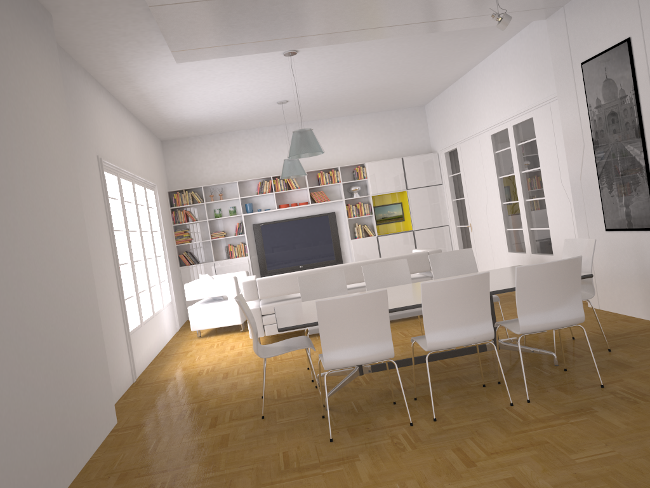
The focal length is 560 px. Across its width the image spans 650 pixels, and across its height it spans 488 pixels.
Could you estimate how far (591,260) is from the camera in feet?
15.3

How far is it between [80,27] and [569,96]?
5.04 meters

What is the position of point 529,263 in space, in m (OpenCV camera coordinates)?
(2.95, 0.45, 8.10)

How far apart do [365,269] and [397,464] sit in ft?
8.82

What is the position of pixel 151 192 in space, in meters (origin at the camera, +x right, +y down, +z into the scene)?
(-2.88, -0.65, 9.33)

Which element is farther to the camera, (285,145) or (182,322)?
(285,145)

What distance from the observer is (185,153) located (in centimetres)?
1108

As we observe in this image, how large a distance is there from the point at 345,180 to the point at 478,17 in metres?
5.64

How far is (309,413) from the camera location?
14.0 ft

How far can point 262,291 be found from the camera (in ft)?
23.2

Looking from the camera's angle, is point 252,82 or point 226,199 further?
point 226,199

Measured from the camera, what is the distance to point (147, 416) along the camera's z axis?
4.85 m

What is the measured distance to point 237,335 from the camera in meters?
8.20

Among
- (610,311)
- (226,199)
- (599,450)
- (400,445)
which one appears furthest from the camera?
(226,199)

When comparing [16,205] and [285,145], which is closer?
[16,205]

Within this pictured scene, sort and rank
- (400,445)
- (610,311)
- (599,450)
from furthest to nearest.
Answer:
(610,311) → (400,445) → (599,450)

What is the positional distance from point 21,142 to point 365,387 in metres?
3.17

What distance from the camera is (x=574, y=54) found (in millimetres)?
5986

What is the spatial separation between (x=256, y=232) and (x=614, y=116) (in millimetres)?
7055

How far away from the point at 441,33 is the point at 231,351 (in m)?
4.74

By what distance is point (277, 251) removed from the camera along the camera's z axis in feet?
36.5

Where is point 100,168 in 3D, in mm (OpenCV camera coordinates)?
(-2460, -702, 6171)

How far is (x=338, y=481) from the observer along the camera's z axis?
3082mm
